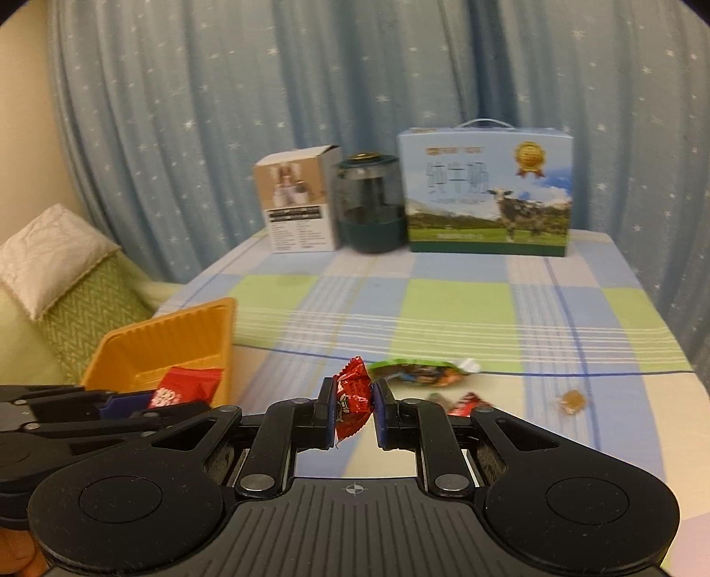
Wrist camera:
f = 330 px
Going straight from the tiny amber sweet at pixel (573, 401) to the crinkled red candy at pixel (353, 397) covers 0.24 meters.
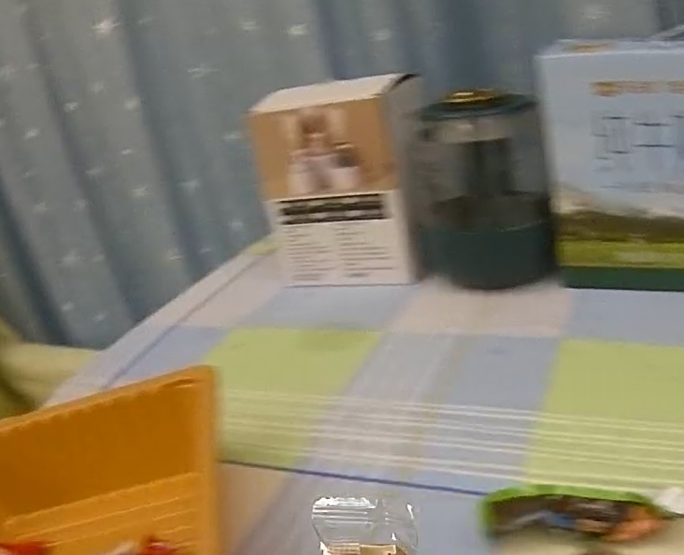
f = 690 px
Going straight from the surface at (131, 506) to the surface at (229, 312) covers 0.28 meters.
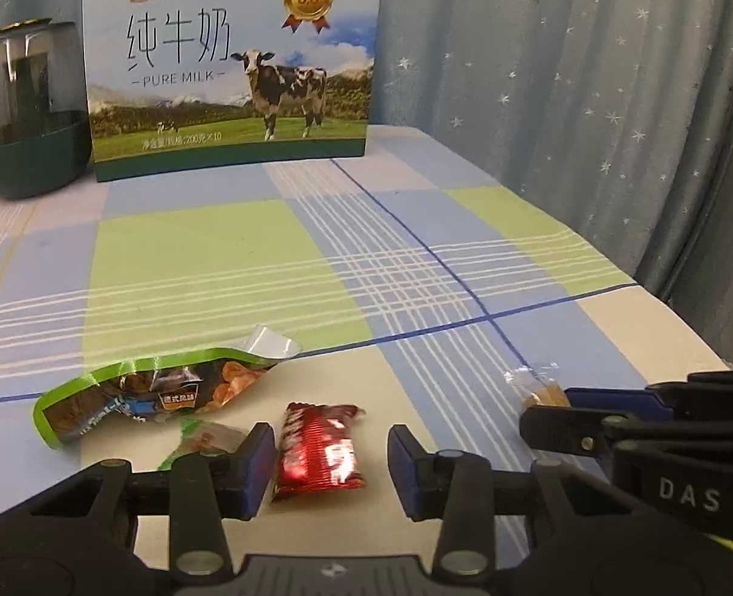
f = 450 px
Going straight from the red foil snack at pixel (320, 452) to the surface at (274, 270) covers 0.15 meters.
